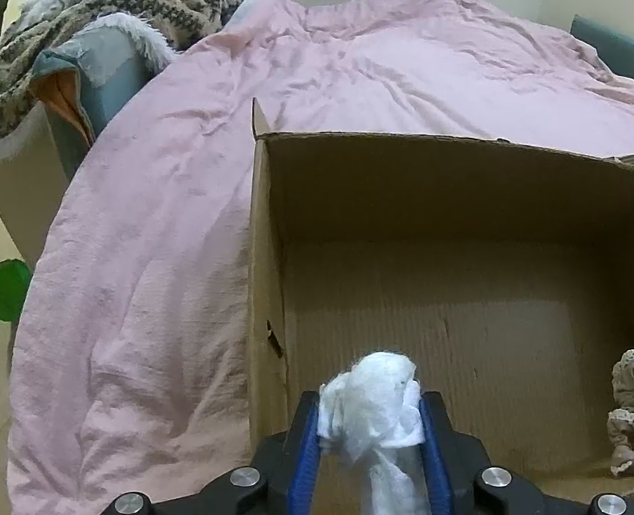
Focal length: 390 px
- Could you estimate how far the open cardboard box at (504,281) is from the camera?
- approximately 257 millimetres
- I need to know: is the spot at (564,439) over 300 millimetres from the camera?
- no
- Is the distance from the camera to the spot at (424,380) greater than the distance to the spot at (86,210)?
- no
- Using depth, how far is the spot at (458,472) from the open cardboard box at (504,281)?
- approximately 214 millimetres
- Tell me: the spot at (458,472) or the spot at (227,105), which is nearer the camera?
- the spot at (458,472)
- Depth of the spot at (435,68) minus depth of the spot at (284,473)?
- approximately 776 millimetres
